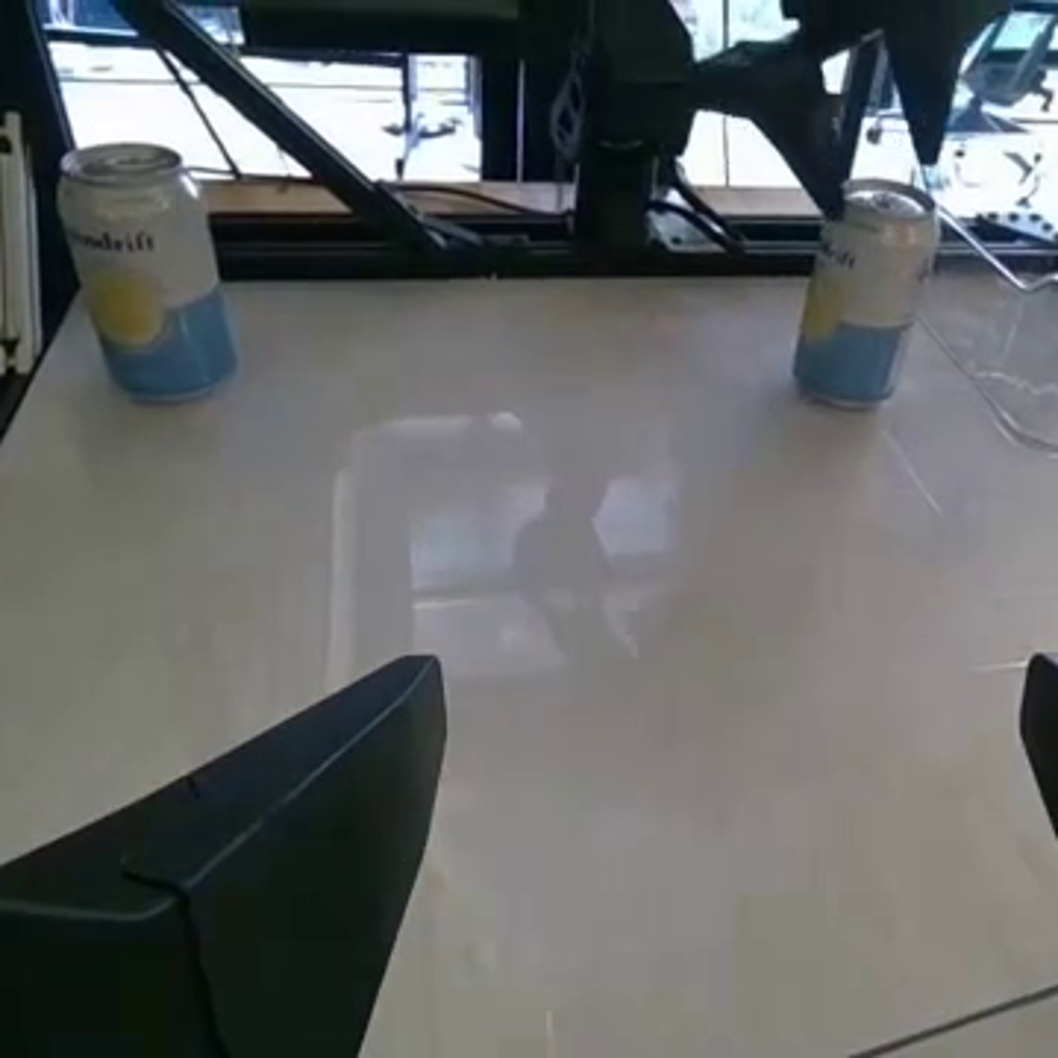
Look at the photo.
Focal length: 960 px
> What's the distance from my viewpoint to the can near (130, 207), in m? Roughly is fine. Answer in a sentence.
The camera sees the can near (130, 207) at a depth of 0.46 m.
